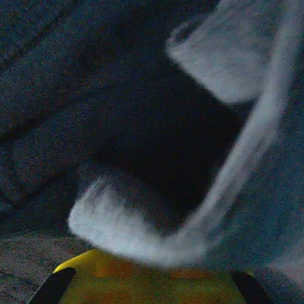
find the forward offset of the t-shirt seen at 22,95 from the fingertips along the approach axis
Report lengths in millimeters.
5 mm
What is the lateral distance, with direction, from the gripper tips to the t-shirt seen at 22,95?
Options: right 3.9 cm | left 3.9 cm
left 3.9 cm
